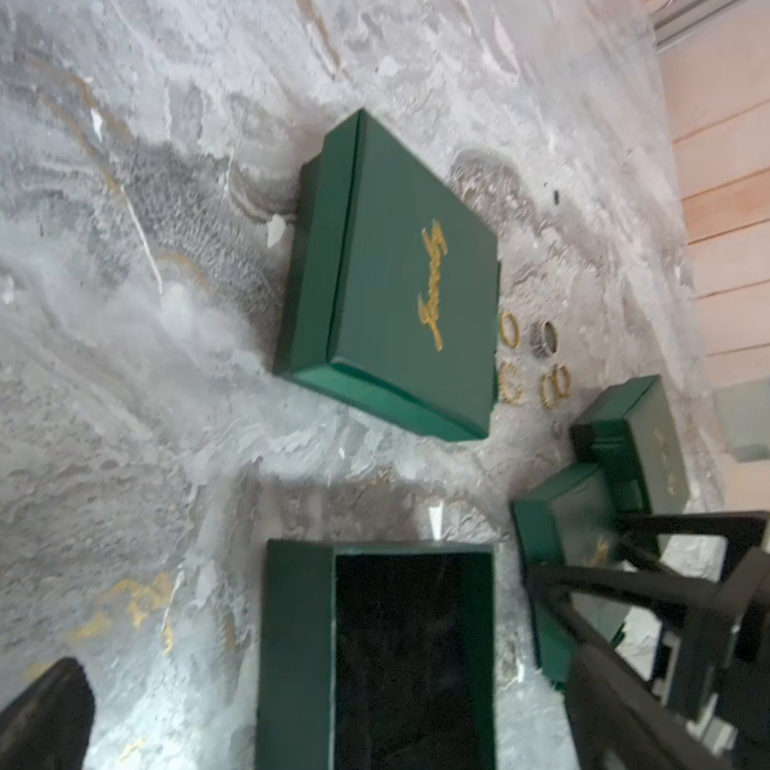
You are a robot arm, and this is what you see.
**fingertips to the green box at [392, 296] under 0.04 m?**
Nope.

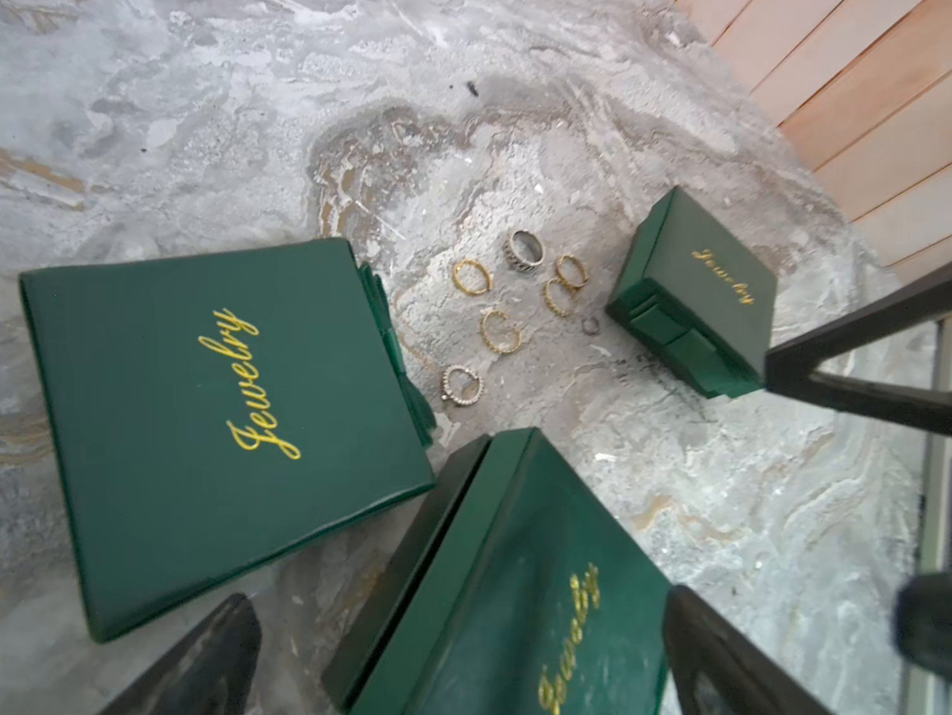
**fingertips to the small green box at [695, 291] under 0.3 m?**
Yep.

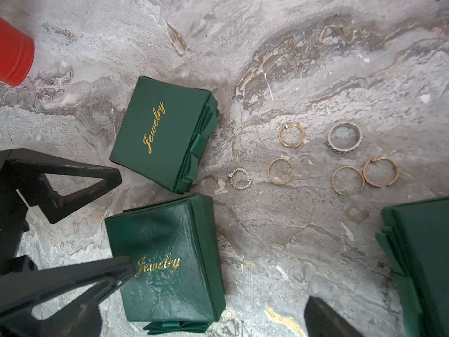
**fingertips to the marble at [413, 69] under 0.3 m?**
Yep.

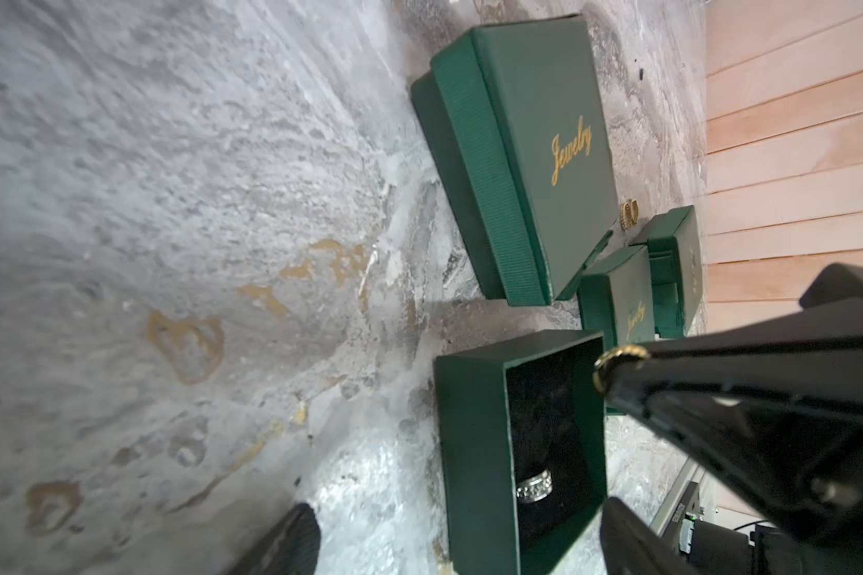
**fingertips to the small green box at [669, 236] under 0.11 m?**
Nope.

